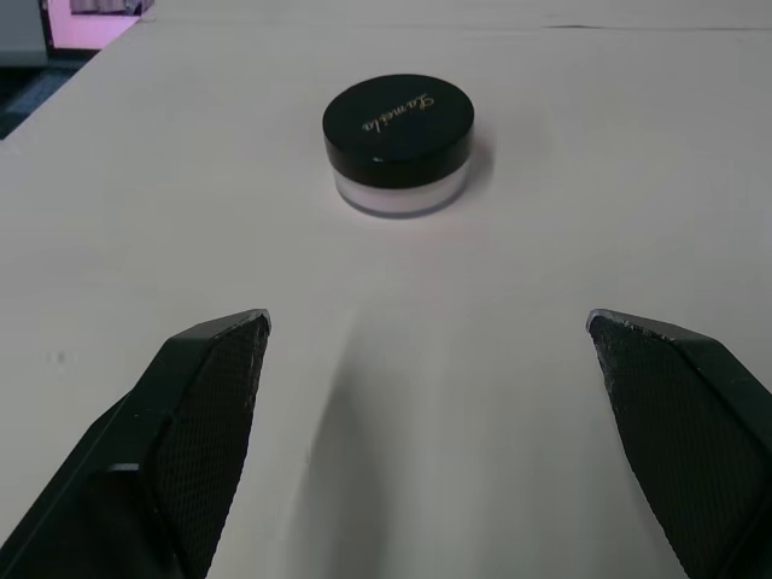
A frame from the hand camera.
Q1. What would you say the width of the loose compact seen at (x=399, y=142) is? Tell me briefly.
A1. 5.0 centimetres

Q2. distance from camera to the loose compact seen at (x=399, y=142)? Tell me briefly.
A2. Roughly 16.0 centimetres.

